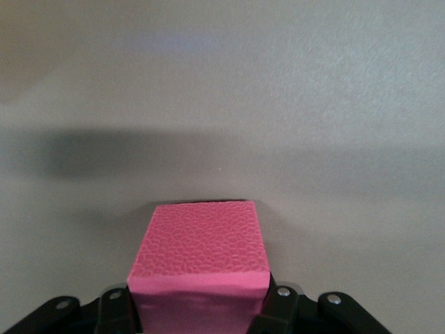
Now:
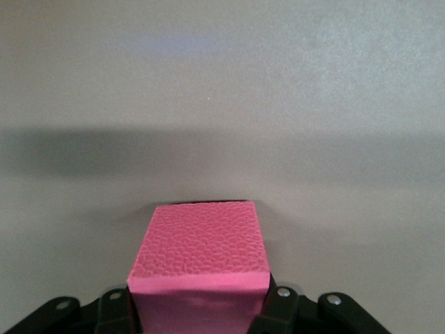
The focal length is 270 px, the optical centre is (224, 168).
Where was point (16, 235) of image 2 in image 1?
[32, 283]
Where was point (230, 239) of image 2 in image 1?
moved
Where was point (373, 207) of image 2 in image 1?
[371, 275]
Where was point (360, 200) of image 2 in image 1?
[359, 269]
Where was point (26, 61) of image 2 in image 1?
[55, 130]
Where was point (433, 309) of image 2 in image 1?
out of view
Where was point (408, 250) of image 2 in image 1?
[405, 317]
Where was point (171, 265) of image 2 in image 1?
moved
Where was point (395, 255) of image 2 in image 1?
[392, 321]
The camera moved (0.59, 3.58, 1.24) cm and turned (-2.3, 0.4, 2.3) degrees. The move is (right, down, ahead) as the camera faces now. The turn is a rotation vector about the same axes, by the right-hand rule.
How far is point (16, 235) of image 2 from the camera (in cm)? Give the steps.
Match in image 1: (32, 283)
Lens distortion: small
Corrected for the turn = (32, 283) rotated by (2.3, -0.4, -2.3) degrees = (37, 278)
Shift in y = 278 − 235 = 43 px
Pixels from centre = 278 − 168 = 110 px
Depth = (focal length × move down − pixels from centre × move ahead) / shift = (270 × 3.58 − 110 × 1.24) / 43 = (966.6 − 136.4) / 43 = 830.2 / 43 = 19.3 cm
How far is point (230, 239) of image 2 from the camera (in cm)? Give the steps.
Match in image 1: it moved, so can't triangulate
Depth by eye ≈ 12.9 cm
